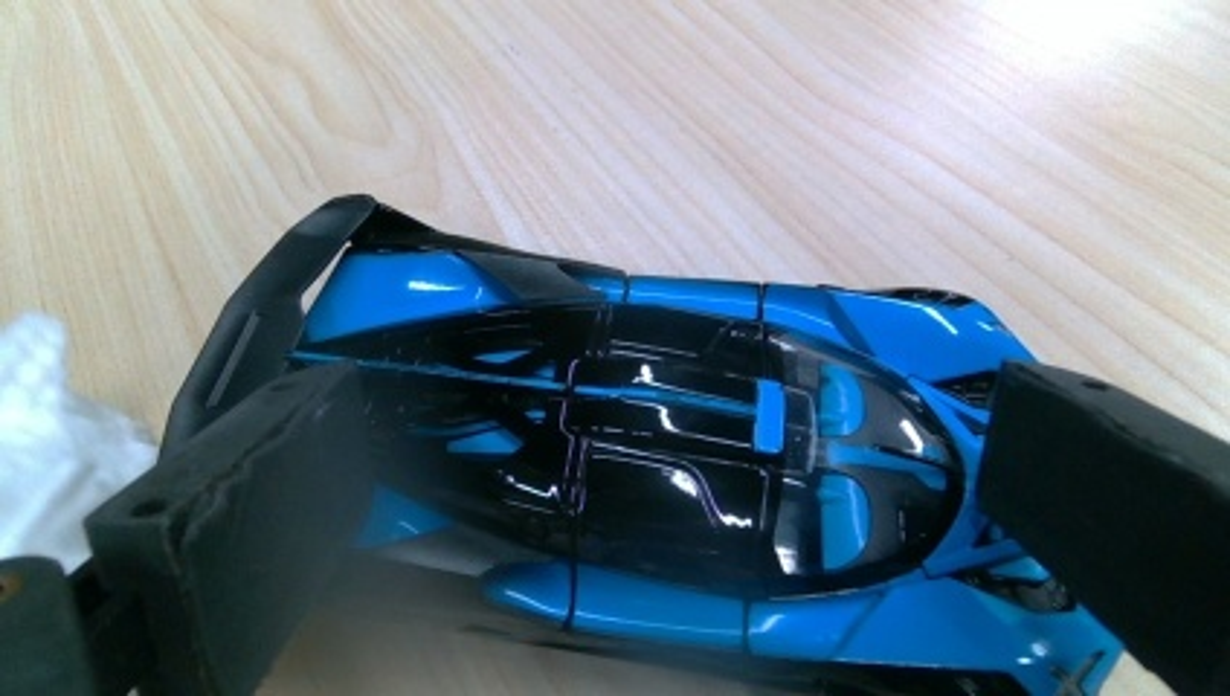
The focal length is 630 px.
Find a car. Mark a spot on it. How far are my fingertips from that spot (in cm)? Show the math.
Where the fingertips would meet: at (664, 383), depth ≈ 11.2 cm
Car: at (697, 442), depth ≈ 8.9 cm
Ahead = object depth - fingertip depth = 8.9 - 11.2 = -2.3 cm
Right of the fingertips ≈ 0.3 cm
Down from the fingertips ≈ 0.7 cm
Total distance = √(ahead² + right² + down²) = √((-2.3)² + 0.3² + 0.7²) = 2.4 cm
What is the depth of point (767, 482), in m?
0.088
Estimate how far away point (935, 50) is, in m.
0.186
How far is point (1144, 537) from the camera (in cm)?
6.4
